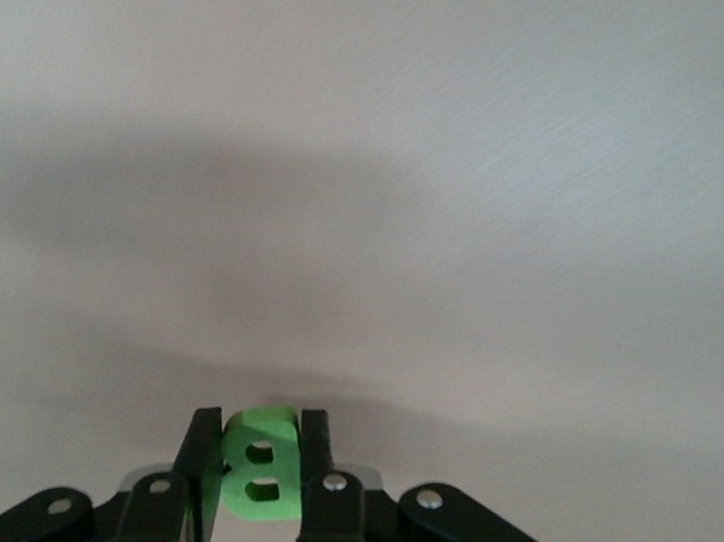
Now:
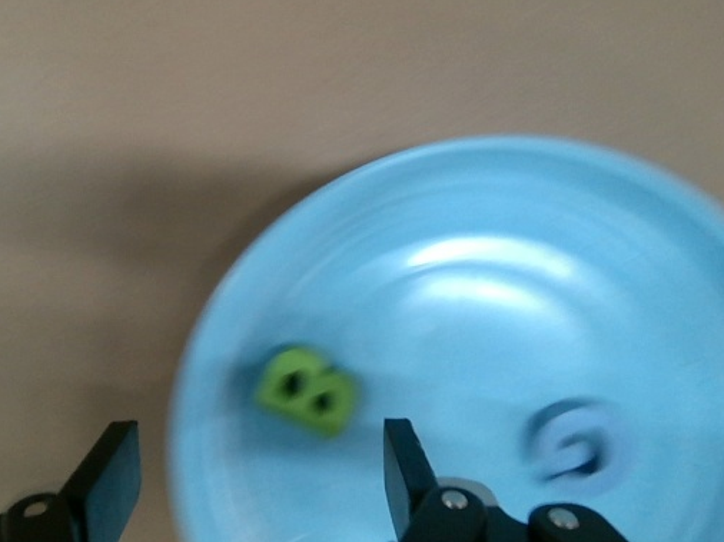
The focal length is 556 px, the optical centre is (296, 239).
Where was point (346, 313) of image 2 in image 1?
out of view
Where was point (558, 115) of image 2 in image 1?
out of view
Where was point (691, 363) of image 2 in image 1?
out of view
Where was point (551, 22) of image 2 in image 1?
out of view
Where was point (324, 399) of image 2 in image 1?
out of view
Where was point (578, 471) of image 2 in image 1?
out of view
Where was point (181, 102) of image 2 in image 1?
out of view
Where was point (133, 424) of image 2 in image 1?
on the gripper
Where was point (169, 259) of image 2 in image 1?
out of view
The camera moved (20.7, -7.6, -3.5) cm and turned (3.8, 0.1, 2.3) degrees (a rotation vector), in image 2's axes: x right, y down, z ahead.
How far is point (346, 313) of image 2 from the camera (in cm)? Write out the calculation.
Match in image 1: out of view, so can't triangulate
Depth ~ 18.9 cm
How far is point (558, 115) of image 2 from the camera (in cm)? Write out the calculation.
Match in image 1: out of view, so can't triangulate
Depth ~ 18.6 cm
